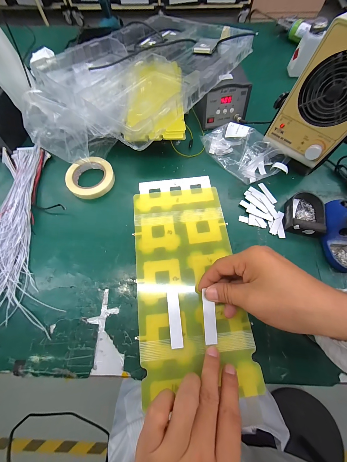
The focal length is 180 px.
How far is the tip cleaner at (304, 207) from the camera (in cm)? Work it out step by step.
Opposite edges: (305, 191), (305, 235)
True size: about 10.2 cm
Size in the image = 235 - 191 = 44 px
Distance from the camera = focal length * true size / size in the image = 180 * 10.2 / 44 = 41.7 cm
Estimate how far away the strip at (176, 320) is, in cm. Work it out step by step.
Opposite edges: (172, 290), (177, 349)
True size: about 7.5 cm
Size in the image = sqrt((177 - 172)^2 + (349 - 290)^2) = 59 px
Distance from the camera = focal length * true size / size in the image = 180 * 7.5 / 59 = 22.9 cm
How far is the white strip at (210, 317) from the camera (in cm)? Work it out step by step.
Opposite edges: (205, 289), (209, 345)
True size: about 6.8 cm
Size in the image = sqrt((209 - 205)^2 + (345 - 289)^2) = 56 px
Distance from the camera = focal length * true size / size in the image = 180 * 6.8 / 56 = 21.9 cm
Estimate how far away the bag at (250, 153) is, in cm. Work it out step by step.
Opposite edges: (226, 123), (286, 173)
True size: about 20.5 cm
Size in the image = sqrt((286 - 226)^2 + (173 - 123)^2) = 78 px
Distance from the camera = focal length * true size / size in the image = 180 * 20.5 / 78 = 47.3 cm
